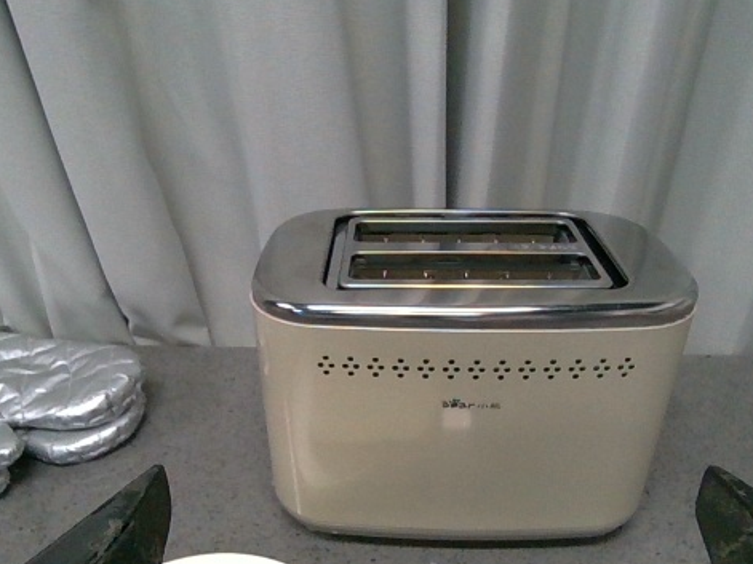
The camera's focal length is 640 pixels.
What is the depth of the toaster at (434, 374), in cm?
35.1
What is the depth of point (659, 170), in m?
0.57
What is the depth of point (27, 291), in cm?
61.3
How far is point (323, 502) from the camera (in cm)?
39.7
